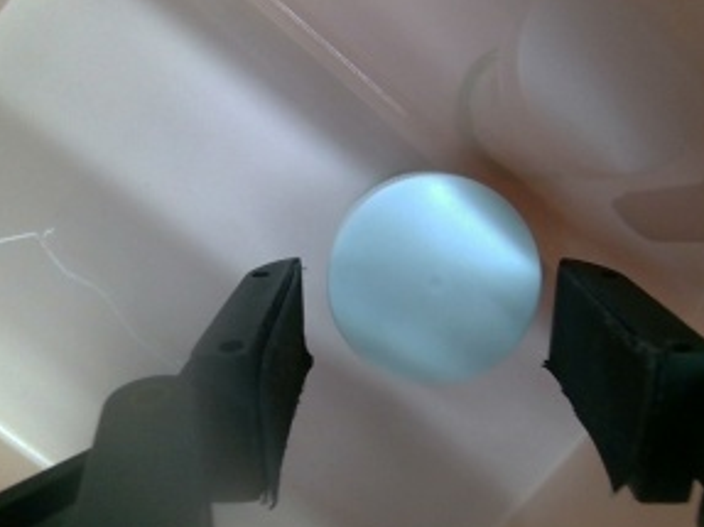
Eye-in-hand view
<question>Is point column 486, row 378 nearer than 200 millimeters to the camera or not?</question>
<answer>Yes</answer>
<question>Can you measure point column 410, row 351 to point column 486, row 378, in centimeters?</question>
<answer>Roughly 7 centimeters.</answer>
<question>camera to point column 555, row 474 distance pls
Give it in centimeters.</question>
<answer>Approximately 16 centimeters.</answer>
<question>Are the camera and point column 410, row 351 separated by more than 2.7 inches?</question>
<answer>Yes</answer>
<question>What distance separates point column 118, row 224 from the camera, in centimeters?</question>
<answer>Approximately 15 centimeters.</answer>
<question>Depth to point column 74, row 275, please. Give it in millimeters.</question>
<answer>Estimated at 157 millimeters.</answer>
